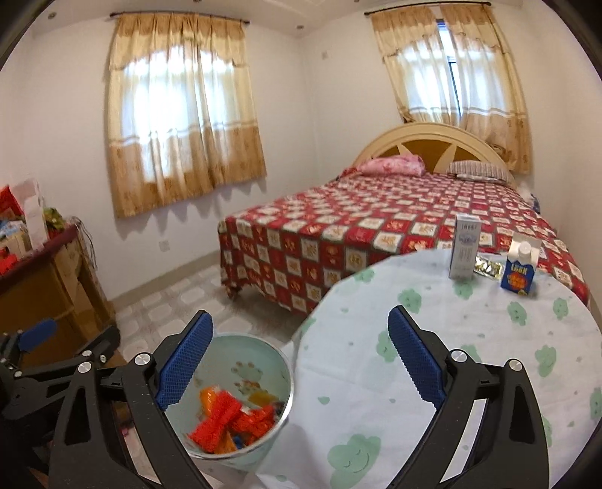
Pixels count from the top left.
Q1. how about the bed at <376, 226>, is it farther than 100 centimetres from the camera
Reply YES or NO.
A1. NO

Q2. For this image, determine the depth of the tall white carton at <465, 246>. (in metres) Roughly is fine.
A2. 0.37 metres

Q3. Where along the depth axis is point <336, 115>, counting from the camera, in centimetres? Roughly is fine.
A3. 257 centimetres

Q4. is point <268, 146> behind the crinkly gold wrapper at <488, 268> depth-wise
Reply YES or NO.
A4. YES

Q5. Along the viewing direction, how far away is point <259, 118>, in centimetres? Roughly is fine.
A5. 223 centimetres

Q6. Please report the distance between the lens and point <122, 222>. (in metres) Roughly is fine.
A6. 1.45 metres

